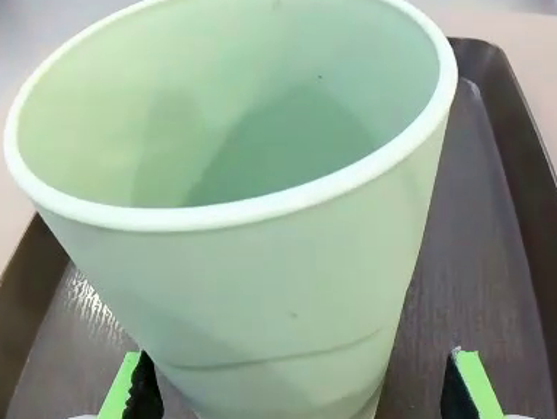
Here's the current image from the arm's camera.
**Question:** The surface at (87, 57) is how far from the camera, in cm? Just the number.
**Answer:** 10.5

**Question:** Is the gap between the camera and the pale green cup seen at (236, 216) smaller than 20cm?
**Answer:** yes

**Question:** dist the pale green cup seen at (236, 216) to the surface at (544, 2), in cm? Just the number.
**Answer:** 291.5

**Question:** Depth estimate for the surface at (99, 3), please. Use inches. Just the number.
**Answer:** 120.5

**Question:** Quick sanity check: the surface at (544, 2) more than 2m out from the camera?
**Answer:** yes

